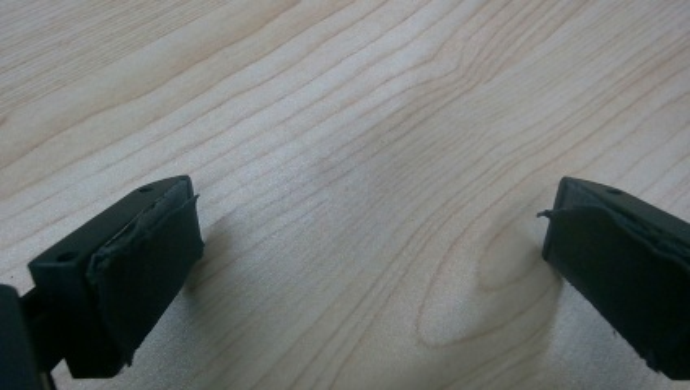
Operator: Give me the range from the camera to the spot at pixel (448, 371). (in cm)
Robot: 8.7 cm
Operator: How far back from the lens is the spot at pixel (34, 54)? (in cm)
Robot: 11.8 cm
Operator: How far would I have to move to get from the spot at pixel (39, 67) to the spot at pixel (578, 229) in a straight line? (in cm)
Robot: 16.5 cm
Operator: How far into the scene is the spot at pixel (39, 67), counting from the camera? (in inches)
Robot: 4.6 in
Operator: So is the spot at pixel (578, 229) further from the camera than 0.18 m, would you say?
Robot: no
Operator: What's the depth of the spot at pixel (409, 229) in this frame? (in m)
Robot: 0.100 m
